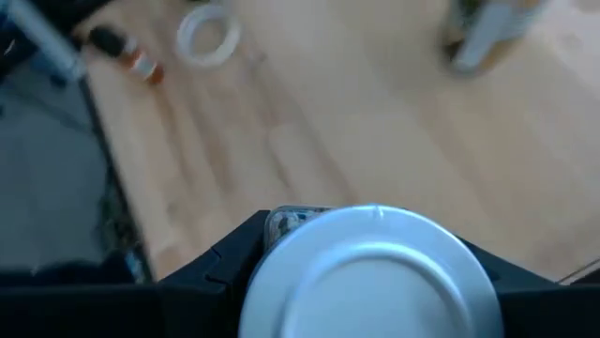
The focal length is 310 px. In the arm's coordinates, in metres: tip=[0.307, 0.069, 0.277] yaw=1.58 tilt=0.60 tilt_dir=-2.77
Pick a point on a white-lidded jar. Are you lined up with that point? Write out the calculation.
White-lidded jar: pixel (368, 272)
Where the gripper would land if lowered straight down: (335, 222)
Error right in the image ≈ 0.014 m
Error up in the image ≈ -0.010 m
Image right, in the arm's axes = (cos(yaw), sin(yaw)) = (cos(1.58), sin(1.58)) = (-0.009, 1.000)
Image up, in the arm's axes = (-sin(yaw), cos(yaw)) = (-1.000, -0.009)
Move = error right · image right + error up · image up = 0.014 · (-0.009, 1.000) + (-0.010) · (-1.000, -0.009) = (0.010, 0.014) m
Goal = tip + move = (0.307, 0.069) + (0.010, 0.014) = (0.317, 0.083) m
Length of the move = √(0.010² + 0.014²) = 0.017 m
Lined up (within 0.02 m)? 0.017 < 0.02, so yes
